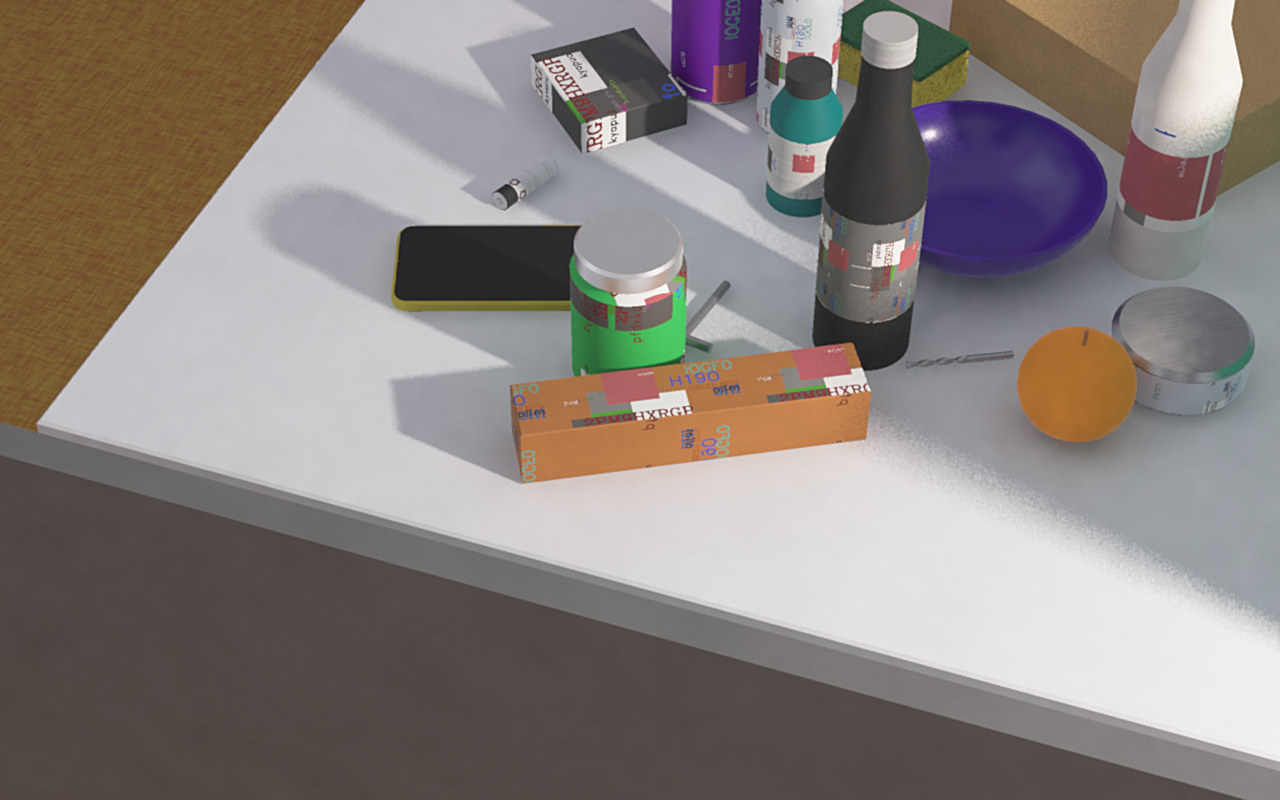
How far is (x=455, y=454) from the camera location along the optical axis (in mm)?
1343

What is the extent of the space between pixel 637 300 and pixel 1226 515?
358mm

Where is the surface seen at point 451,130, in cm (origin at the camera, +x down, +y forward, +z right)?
(-18.4, 156.6, -12.9)

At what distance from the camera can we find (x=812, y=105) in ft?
4.75

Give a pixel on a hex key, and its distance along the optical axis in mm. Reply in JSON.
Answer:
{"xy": [701, 316], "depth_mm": 1424}

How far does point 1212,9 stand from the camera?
1332 millimetres

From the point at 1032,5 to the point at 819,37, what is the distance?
172 mm

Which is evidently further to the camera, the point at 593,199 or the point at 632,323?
the point at 593,199

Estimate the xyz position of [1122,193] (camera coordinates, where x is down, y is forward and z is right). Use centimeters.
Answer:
(-13.0, 143.9, 30.3)

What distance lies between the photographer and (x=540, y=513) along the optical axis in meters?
1.31

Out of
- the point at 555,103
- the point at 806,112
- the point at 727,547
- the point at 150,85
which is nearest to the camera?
the point at 727,547

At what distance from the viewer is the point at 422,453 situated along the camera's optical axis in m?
1.34

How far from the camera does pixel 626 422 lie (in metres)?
1.31

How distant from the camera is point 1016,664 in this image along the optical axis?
1232 millimetres

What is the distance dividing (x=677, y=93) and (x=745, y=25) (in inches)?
2.54

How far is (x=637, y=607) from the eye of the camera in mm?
1055

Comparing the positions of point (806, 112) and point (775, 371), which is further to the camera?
point (806, 112)

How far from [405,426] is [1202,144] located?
1.666 feet
